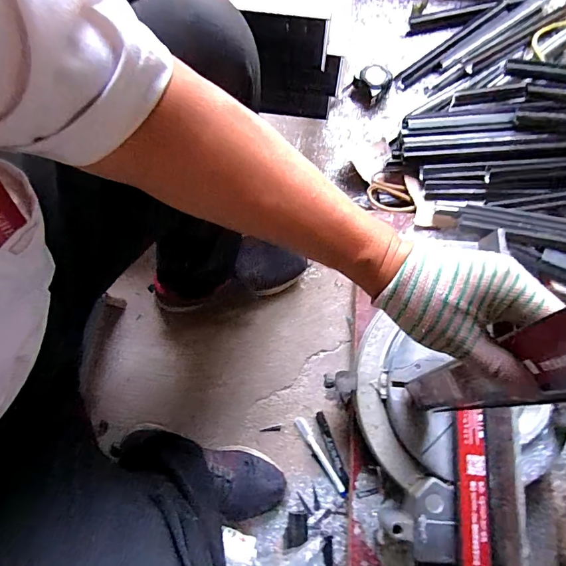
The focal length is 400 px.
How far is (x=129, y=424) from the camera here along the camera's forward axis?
2.322ft

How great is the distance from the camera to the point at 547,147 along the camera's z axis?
76.4 centimetres

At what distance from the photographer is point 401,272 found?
0.29 metres

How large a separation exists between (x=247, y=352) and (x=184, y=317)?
0.447 ft

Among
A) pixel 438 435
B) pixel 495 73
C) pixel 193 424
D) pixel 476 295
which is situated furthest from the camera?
pixel 495 73

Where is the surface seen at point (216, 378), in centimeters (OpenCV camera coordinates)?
(-12.2, 17.6, 73.2)

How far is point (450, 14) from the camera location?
871 mm

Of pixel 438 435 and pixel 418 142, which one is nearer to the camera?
pixel 438 435

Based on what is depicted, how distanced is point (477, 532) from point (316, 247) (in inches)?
19.97

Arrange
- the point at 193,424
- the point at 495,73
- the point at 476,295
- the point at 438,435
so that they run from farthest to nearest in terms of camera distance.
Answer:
1. the point at 495,73
2. the point at 193,424
3. the point at 438,435
4. the point at 476,295

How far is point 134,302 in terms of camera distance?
30.16 inches

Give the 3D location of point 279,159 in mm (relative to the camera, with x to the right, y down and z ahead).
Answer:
(-3, -90, 290)

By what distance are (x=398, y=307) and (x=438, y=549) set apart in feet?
1.52

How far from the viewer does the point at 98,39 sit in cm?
22.9

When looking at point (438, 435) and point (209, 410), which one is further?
point (209, 410)

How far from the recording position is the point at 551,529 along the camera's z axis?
2.099 ft

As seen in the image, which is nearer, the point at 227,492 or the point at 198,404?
the point at 227,492

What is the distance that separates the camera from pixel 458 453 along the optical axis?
22.78 inches

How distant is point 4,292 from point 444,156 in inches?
28.95

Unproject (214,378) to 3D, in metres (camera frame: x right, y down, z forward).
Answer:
(-0.126, 0.176, 0.732)

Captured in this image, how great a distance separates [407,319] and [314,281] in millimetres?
475

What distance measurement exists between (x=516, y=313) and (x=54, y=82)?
0.31m

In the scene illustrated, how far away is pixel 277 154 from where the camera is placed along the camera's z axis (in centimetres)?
29.0
